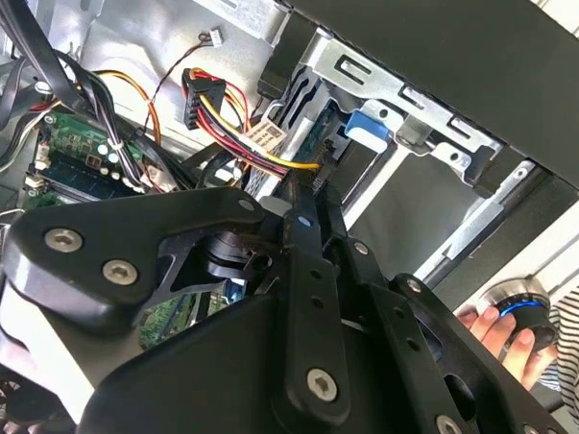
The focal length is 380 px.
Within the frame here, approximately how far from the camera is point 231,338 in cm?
7.1

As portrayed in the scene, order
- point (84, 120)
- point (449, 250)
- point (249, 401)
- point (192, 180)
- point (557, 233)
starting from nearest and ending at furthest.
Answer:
point (249, 401)
point (449, 250)
point (192, 180)
point (84, 120)
point (557, 233)

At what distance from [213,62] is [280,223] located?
0.659 feet

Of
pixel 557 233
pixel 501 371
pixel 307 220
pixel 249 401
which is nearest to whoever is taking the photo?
pixel 249 401

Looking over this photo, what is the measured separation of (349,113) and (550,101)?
0.223 feet

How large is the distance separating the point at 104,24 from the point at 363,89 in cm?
22.6

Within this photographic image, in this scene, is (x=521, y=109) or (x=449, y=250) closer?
(x=521, y=109)

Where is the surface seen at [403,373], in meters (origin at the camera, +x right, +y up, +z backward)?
(0.022, -0.030, -0.074)

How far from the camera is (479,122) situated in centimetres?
13.2

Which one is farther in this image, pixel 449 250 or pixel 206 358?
pixel 449 250

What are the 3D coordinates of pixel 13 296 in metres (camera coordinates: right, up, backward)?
(-0.050, -0.014, -0.067)

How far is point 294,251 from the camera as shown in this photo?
0.10 meters

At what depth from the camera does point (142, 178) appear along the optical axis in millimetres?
259

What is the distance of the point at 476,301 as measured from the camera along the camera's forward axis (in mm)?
420

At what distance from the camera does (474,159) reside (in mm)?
153

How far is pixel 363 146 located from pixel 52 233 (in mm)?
119

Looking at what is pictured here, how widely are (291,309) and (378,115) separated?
9.5cm

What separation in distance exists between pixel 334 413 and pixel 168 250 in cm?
5.1

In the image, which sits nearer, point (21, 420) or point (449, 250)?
point (449, 250)

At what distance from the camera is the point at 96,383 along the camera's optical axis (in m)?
0.06

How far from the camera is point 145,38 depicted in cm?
27.1

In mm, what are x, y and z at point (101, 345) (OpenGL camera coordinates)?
(-33, -22, -65)

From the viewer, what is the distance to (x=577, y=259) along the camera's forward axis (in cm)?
39.8
